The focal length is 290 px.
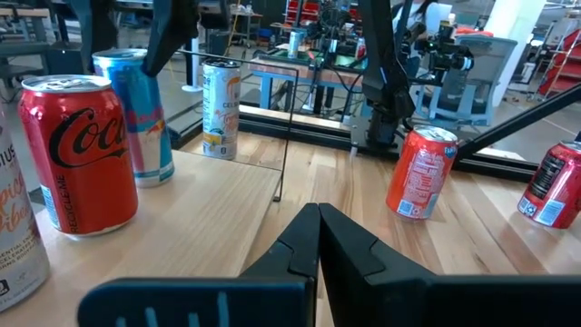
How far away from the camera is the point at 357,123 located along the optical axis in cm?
70.3

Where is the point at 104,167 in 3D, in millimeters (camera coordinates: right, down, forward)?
(-146, 1, 227)

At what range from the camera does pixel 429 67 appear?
1676 mm

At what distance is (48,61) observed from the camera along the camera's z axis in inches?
114.00

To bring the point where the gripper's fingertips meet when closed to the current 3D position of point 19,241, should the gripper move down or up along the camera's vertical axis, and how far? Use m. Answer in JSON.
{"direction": "down", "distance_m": 0.026}

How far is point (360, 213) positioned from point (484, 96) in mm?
2651

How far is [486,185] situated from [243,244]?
494mm

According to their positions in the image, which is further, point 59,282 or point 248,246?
point 248,246

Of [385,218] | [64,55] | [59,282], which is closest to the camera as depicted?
[59,282]

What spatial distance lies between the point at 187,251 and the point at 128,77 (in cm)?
16.7

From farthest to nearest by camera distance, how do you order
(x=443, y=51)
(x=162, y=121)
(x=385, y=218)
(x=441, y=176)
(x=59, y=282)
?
(x=443, y=51) > (x=385, y=218) > (x=441, y=176) > (x=162, y=121) > (x=59, y=282)

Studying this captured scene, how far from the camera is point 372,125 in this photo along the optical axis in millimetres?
604

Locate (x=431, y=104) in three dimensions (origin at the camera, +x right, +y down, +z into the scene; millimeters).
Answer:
(1208, -539, 2538)

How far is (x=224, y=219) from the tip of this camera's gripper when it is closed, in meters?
0.202

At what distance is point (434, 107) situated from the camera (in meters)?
2.532

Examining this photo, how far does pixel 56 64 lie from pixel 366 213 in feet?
12.019

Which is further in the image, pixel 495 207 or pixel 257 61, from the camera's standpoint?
pixel 257 61

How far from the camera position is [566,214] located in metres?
0.415

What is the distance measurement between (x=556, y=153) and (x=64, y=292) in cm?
58.0

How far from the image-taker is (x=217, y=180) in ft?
1.171

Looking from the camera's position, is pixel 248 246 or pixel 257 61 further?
pixel 257 61

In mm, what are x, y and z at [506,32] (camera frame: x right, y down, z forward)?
(2630, -1648, 3578)

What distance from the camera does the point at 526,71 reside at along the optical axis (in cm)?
524.9

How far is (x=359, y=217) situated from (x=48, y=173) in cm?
33.7

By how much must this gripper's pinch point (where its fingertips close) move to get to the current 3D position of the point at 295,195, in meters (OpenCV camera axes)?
(-0.006, 0.024, 0.324)

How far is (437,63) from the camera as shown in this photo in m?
1.590

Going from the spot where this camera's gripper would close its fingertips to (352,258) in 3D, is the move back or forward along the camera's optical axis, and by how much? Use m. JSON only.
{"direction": "back", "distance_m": 0.044}
